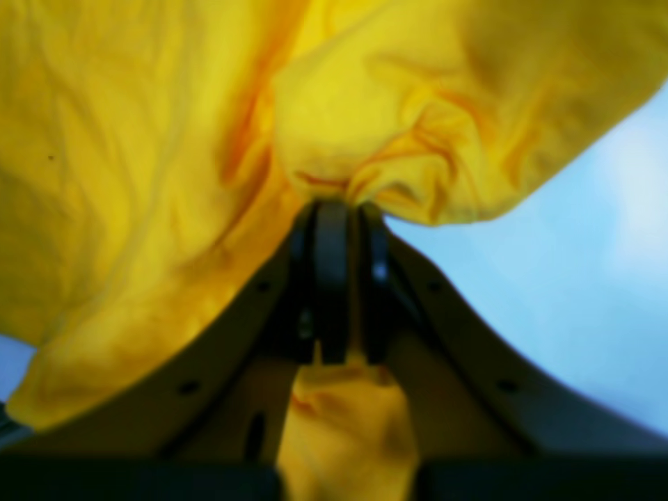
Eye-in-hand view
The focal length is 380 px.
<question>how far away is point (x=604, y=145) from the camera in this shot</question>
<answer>0.108 meters</answer>
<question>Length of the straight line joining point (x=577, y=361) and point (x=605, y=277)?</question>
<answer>0.029 meters</answer>
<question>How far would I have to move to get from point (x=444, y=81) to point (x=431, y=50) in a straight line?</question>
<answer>0.010 meters</answer>
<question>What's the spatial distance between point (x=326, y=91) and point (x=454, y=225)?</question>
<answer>0.058 meters</answer>
